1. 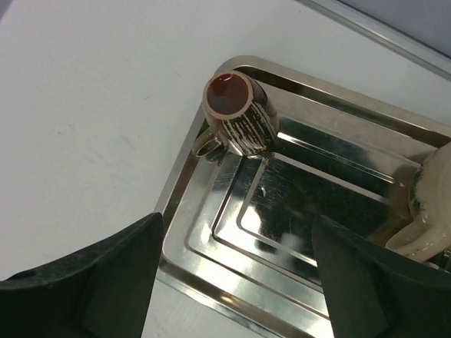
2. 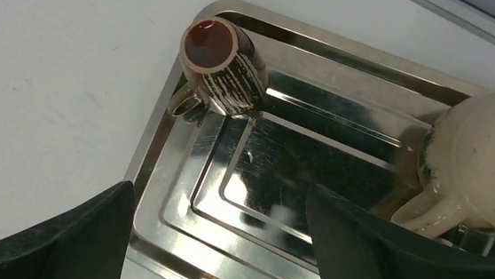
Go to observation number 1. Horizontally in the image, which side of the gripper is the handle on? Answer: Right.
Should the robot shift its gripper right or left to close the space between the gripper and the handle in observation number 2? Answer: Right.
